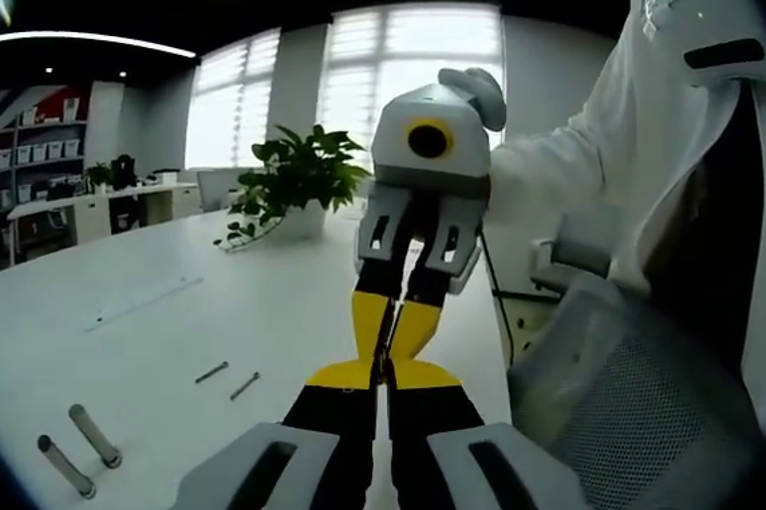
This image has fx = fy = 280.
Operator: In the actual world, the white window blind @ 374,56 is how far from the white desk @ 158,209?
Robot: 2918 mm
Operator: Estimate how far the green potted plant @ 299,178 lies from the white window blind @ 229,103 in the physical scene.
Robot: Looks like 3238 mm.
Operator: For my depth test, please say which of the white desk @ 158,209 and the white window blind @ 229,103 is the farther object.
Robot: That would be the white window blind.
